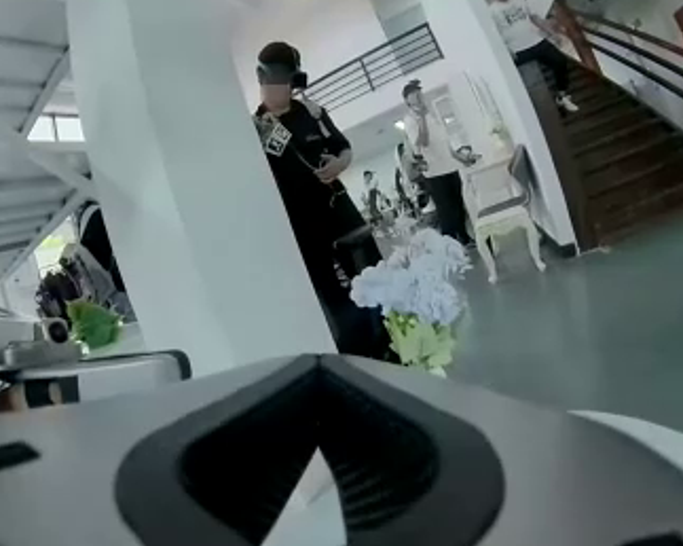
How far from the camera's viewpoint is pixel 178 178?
38.9cm

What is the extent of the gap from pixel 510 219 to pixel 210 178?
1.946m

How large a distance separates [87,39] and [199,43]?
0.210 meters

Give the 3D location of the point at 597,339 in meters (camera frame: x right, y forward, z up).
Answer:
(1.072, 1.198, -0.329)

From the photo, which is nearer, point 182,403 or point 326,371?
point 182,403

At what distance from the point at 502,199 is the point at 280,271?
2.463m

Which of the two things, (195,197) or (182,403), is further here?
(195,197)

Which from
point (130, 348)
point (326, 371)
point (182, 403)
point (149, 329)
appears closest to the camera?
point (182, 403)

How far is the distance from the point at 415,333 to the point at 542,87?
2117mm

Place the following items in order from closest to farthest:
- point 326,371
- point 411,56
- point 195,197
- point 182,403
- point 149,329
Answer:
1. point 182,403
2. point 326,371
3. point 195,197
4. point 149,329
5. point 411,56

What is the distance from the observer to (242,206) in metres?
0.497

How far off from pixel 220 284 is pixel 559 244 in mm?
2202

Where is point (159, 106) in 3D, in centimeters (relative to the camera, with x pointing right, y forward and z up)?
(-26.0, 36.9, 22.6)

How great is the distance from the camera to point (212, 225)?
435mm

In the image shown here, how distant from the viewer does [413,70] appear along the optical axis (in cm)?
473.9

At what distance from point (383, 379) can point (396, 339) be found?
0.275 meters

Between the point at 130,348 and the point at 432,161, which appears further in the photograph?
the point at 432,161

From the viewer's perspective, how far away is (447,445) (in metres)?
0.071

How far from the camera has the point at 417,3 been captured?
4.311 metres

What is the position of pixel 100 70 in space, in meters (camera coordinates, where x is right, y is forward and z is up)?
(-0.398, 0.371, 0.311)

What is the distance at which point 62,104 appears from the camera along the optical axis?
3.353m

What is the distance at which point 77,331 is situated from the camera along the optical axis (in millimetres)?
553

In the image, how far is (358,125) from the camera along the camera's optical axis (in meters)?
5.409
